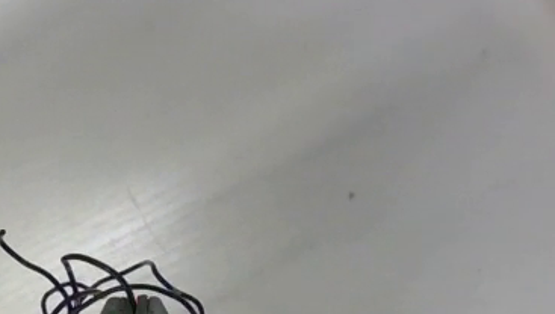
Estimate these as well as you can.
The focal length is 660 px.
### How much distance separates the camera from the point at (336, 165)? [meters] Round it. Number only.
0.27

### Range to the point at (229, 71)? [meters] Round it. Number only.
0.28

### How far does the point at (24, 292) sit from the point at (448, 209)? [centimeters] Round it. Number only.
18

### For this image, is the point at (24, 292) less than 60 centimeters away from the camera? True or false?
true

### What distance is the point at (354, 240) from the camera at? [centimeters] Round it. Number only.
26

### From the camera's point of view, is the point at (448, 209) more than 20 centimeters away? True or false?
true

